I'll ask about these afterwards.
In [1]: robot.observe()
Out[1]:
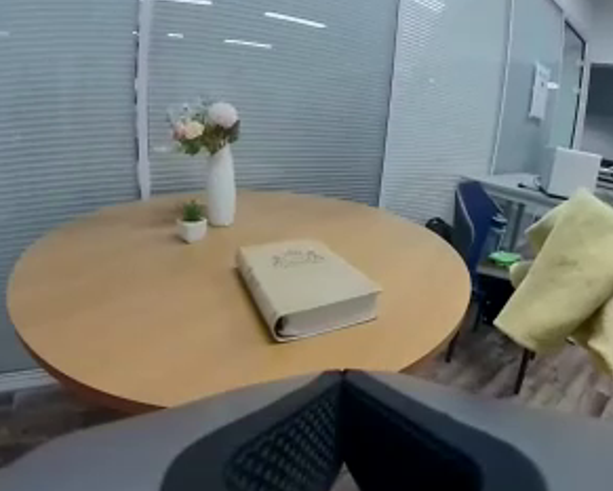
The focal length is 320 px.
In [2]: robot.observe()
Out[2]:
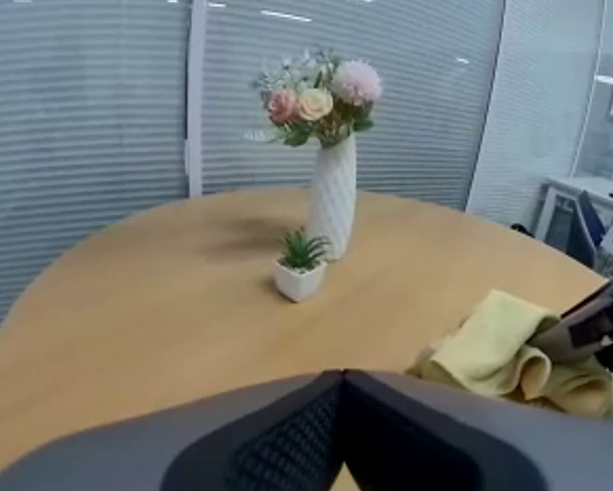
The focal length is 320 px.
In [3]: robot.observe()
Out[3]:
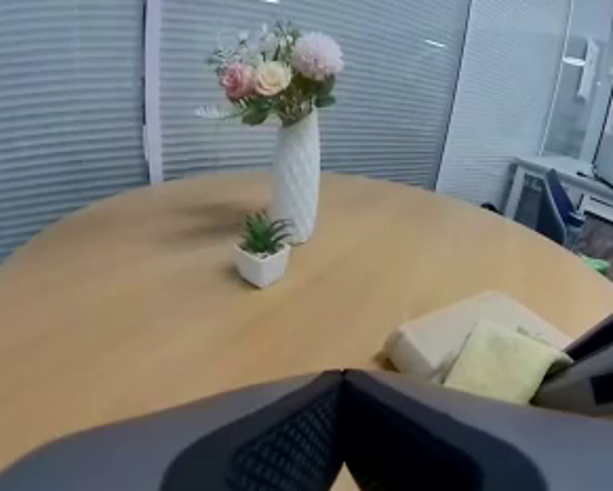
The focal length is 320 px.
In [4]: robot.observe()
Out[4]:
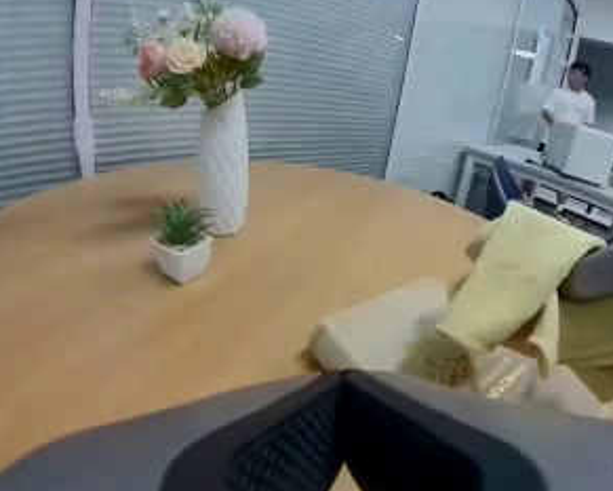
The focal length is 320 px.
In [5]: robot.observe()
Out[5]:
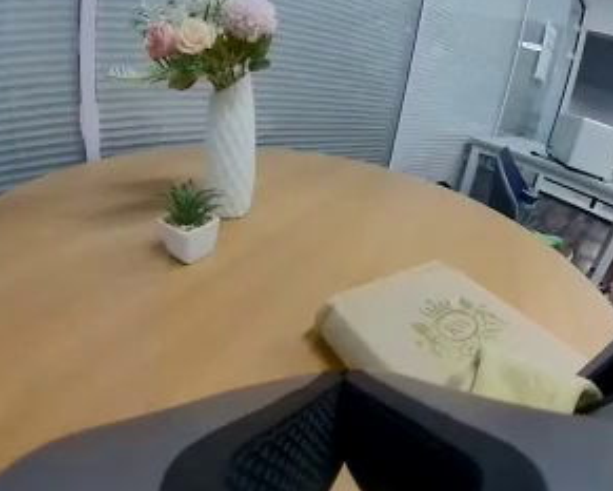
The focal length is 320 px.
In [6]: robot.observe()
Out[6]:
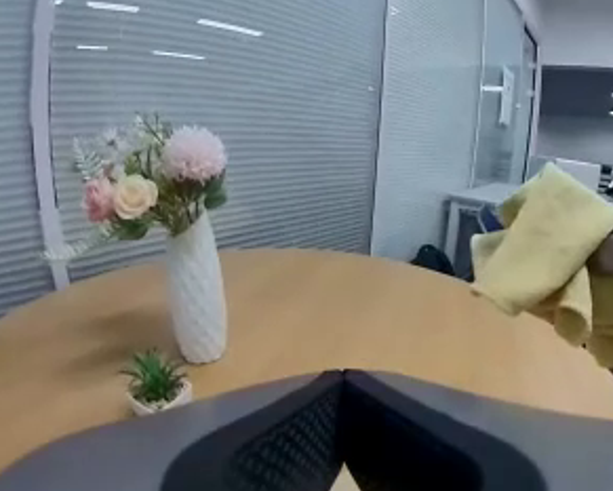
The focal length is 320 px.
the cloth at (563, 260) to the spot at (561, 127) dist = 433.4 centimeters
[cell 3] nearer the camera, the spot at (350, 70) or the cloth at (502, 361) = the cloth at (502, 361)
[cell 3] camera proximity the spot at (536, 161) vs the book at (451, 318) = the book at (451, 318)
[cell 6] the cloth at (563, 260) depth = 15.3 centimeters
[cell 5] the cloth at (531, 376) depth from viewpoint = 15.1 centimeters
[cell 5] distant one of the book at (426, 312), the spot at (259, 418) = the book at (426, 312)
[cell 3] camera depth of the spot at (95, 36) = 53.9 centimeters
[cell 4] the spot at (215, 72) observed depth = 34.0 centimeters
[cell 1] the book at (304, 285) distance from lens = 43.7 centimeters
